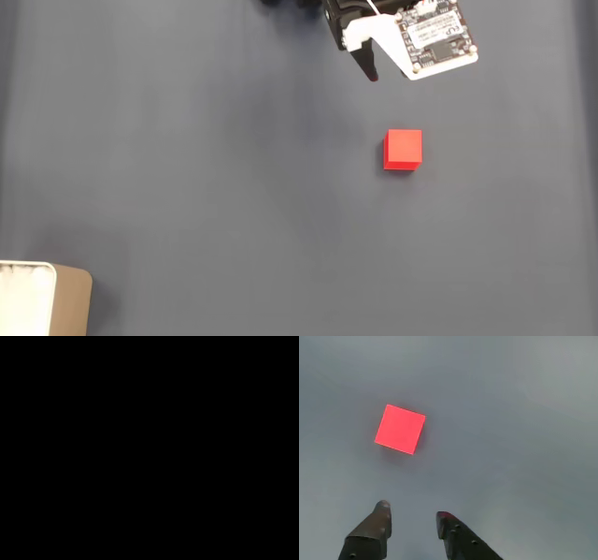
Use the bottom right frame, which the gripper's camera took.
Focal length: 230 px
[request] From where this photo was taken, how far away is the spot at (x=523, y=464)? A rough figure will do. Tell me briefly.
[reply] Roughly 9 inches.
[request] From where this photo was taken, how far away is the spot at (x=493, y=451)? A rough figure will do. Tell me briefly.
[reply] Roughly 9 inches.
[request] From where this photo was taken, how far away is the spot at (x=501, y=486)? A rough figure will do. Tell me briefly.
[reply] Roughly 9 inches.
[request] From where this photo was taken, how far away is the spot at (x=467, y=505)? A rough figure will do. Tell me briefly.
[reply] Roughly 9 inches.
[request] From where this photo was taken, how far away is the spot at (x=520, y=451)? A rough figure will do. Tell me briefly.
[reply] Roughly 9 inches.
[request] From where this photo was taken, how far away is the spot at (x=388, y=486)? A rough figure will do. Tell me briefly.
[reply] Roughly 8 inches.
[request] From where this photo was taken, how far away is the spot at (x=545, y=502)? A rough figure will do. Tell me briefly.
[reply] It's roughly 9 inches from the lens.
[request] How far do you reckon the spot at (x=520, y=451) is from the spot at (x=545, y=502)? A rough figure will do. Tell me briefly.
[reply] roughly 2 inches
